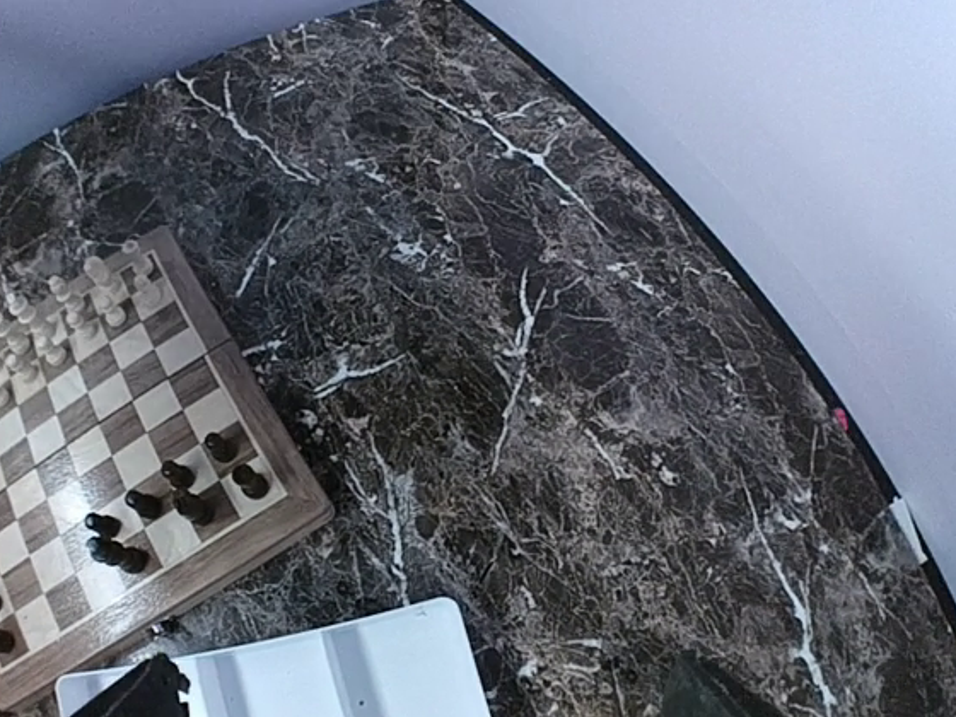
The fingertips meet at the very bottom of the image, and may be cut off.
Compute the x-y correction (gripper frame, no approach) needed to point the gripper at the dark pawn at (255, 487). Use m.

Left by 0.104 m, down by 0.108 m.

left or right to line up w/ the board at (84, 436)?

Left.

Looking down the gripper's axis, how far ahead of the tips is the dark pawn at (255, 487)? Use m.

0.229 m.

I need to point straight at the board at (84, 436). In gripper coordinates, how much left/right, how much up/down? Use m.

Left by 0.244 m, down by 0.093 m.

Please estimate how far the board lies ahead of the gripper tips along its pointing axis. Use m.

0.262 m.

